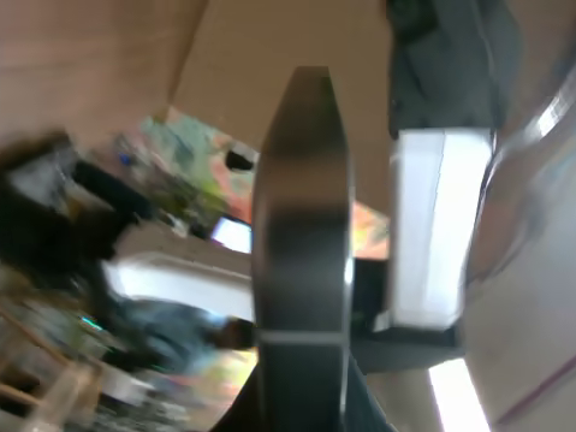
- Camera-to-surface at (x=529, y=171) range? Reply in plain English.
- Along the camera's viewing axis, the surface at (x=529, y=171) is 827 mm out.
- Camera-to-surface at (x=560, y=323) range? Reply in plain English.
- Measured from the camera, the surface at (x=560, y=323) is 2671 mm away.
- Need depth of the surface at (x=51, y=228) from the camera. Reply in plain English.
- The surface at (x=51, y=228) sits 380 mm from the camera.
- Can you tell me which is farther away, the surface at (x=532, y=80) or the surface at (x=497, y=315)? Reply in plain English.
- Between the surface at (x=497, y=315) and the surface at (x=532, y=80), the one that lies farther from the camera is the surface at (x=497, y=315).
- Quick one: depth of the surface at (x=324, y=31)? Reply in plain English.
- The picture puts the surface at (x=324, y=31) at a depth of 731 mm.
